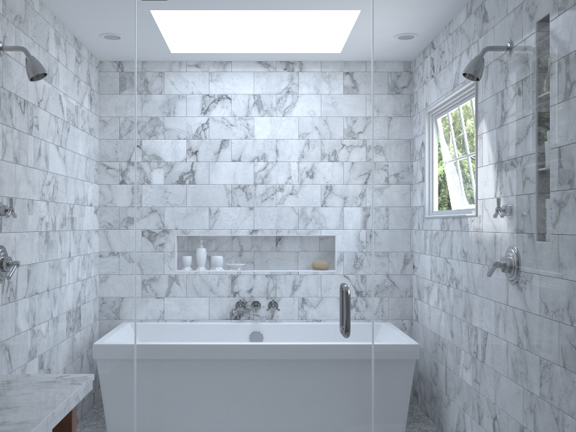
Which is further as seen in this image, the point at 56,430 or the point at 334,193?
the point at 334,193

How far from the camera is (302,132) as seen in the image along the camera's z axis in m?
7.01

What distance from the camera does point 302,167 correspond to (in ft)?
22.4

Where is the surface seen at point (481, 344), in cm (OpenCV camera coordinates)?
(153, 102, 520)

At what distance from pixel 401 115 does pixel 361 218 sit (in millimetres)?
1383

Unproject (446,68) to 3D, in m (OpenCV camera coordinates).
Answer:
(1.65, -1.53, 6.80)

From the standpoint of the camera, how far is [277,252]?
6485 mm

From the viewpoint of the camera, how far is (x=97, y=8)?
661 centimetres

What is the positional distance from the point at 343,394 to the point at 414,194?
2462 mm

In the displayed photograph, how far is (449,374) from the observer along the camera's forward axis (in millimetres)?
5490

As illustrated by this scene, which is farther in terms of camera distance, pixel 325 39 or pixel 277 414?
pixel 325 39

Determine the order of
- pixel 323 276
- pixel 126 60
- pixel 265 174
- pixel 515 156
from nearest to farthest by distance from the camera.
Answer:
pixel 515 156 → pixel 323 276 → pixel 265 174 → pixel 126 60

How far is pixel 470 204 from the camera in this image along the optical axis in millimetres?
6290

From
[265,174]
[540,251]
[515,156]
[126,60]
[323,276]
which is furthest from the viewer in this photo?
[126,60]

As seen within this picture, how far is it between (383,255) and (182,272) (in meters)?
2.02

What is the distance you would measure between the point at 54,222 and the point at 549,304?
4184mm

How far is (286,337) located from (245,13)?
376 cm

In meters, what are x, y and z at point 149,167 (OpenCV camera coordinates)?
(-1.47, -0.51, 6.78)

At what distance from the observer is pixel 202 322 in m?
6.07

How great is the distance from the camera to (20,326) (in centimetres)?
498

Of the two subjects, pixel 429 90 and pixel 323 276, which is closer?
pixel 323 276

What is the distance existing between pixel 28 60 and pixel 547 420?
5.22 m

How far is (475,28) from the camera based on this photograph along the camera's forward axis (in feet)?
21.7
